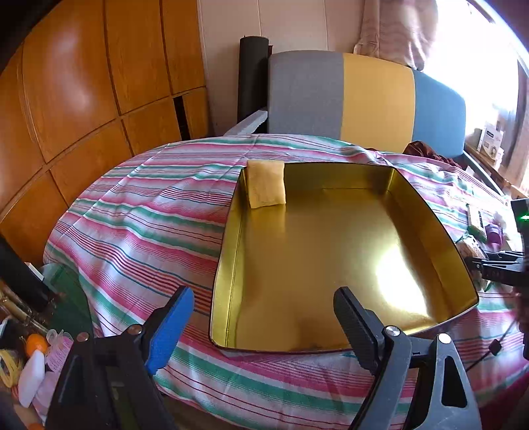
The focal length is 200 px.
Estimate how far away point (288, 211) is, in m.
0.305
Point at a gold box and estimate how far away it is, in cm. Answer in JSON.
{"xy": [355, 226], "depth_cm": 27.3}
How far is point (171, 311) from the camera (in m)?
0.085
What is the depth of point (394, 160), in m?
0.478
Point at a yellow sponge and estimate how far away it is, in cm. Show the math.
Location: (265, 184)
Endpoints: (264, 160), (266, 205)
Size in pixels = √((266 - 264)² + (205 - 160)²) = 45 px
Physical size ≈ 6.9 cm
Depth = focal length · physical size / size in pixels = 200 · 6.9 / 45 = 30.7 cm
